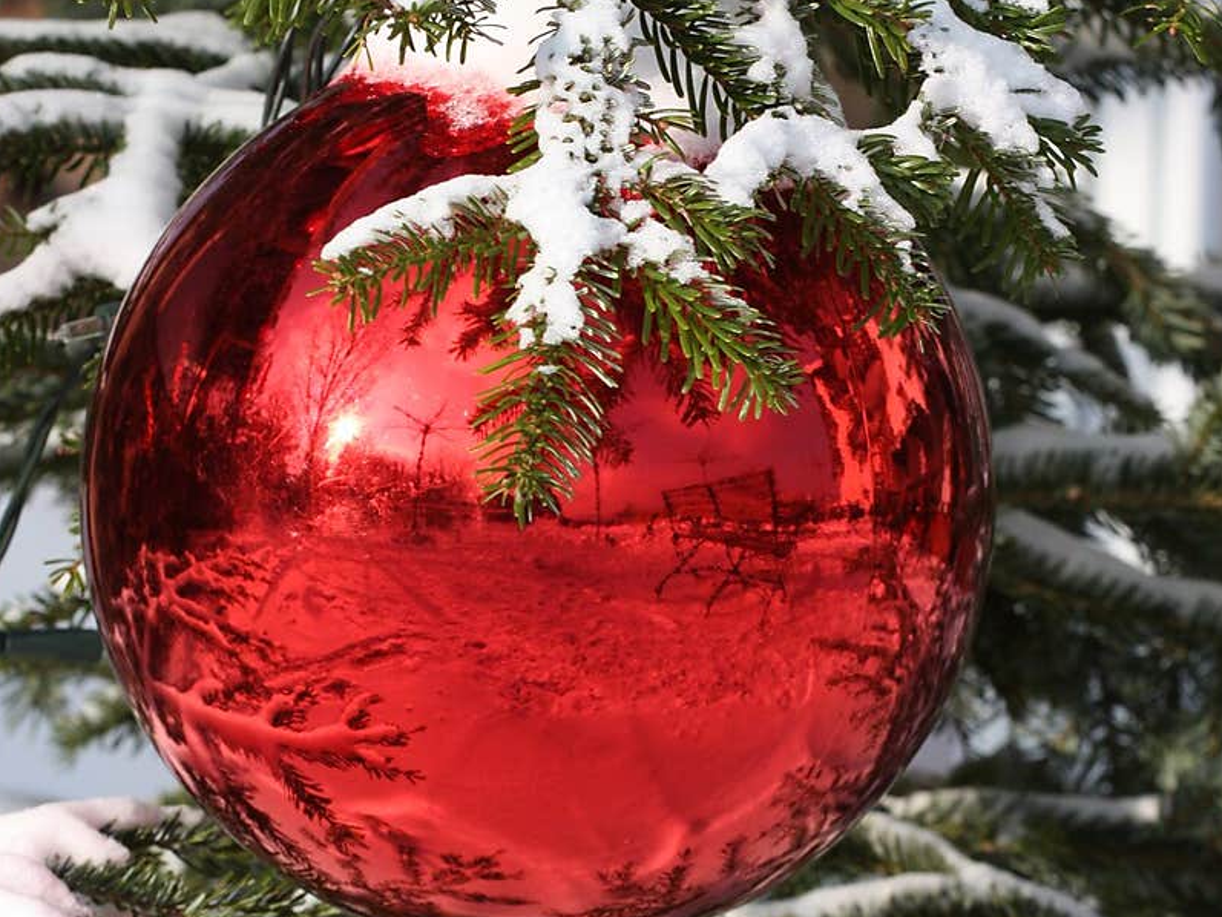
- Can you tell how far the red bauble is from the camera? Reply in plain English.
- From where the picture was taken, the red bauble is about 66.6 cm away.
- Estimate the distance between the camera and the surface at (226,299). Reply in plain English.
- The surface at (226,299) lies at roughly 68.7 cm from the camera.
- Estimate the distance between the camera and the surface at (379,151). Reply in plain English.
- The camera depth at the surface at (379,151) is 68.6 cm.
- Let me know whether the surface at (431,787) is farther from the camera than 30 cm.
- Yes
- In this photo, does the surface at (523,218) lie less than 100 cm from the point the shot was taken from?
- Yes
